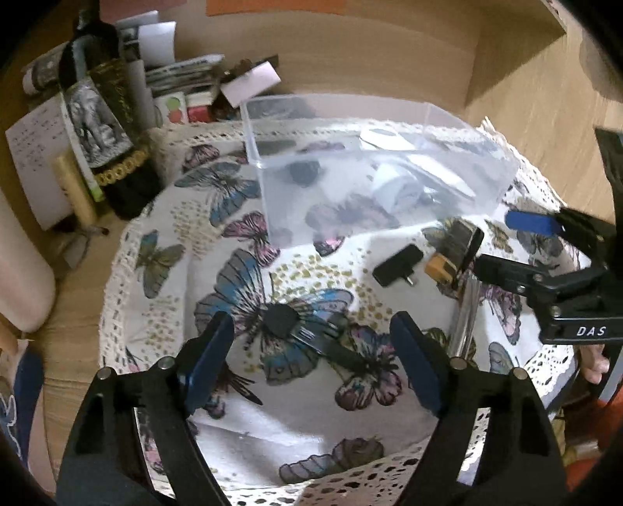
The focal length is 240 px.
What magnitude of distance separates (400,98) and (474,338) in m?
0.43

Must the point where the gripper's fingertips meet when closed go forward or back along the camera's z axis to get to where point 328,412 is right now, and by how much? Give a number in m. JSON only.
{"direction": "back", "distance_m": 0.029}

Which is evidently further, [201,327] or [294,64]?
[294,64]

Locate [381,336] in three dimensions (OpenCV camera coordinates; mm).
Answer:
(42, 51, 132)

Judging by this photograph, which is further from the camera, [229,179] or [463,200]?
[229,179]

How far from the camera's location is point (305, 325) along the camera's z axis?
5.29 inches

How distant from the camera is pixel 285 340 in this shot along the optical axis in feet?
0.42

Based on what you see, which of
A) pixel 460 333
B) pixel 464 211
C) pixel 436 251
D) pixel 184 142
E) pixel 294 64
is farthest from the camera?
pixel 294 64

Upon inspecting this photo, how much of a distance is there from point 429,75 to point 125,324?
22.67 inches

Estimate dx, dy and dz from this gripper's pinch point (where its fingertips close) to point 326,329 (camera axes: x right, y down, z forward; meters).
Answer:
(0.009, 0.011, 0.004)

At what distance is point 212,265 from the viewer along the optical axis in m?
0.16

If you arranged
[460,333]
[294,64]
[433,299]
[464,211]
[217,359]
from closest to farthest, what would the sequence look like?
[217,359] < [460,333] < [433,299] < [464,211] < [294,64]

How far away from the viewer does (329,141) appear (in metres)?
0.30

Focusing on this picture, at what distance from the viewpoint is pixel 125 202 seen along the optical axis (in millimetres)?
185

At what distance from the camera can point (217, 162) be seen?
237 mm

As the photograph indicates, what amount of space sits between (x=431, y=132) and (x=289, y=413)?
35.7 centimetres

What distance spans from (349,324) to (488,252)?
157mm

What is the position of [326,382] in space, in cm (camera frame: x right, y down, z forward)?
(0.8, 7.0, 11.3)

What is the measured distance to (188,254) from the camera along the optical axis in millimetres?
163

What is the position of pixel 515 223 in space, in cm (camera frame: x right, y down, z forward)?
(18.4, -2.5, 15.6)

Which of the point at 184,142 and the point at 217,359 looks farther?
the point at 184,142

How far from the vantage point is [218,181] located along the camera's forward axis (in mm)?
216

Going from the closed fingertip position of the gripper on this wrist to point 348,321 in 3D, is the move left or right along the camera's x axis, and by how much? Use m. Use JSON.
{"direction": "right", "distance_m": 0.023}

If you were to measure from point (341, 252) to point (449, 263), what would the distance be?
83 mm

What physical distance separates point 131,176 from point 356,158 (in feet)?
0.68

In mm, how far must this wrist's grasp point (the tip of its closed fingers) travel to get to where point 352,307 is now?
29

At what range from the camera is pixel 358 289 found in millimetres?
153
